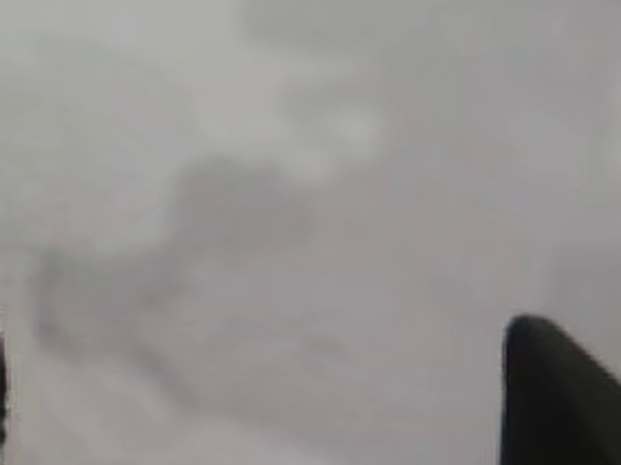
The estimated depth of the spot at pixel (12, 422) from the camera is 24.4 centimeters.
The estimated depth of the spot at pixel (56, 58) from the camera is 23.7 centimeters.
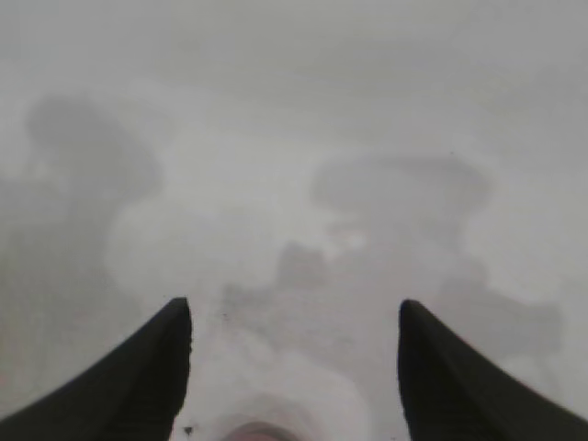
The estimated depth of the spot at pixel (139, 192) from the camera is 26.6 centimeters.
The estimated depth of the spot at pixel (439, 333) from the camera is 10.2 centimeters.
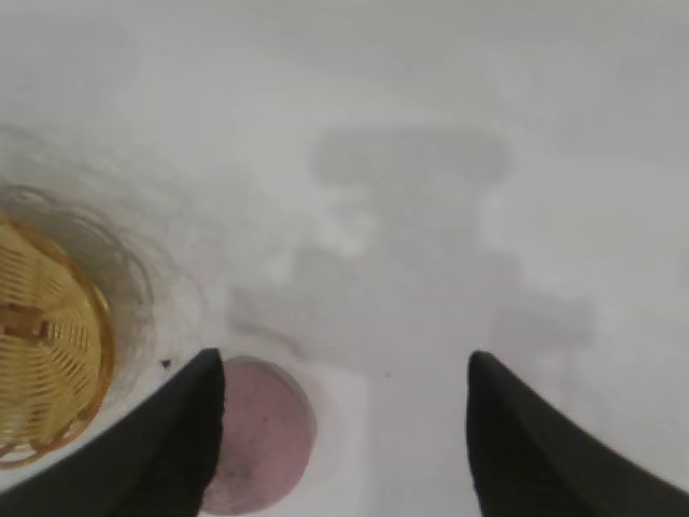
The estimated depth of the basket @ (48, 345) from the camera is 25.9 centimeters.
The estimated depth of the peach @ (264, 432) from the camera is 22.0 centimeters.
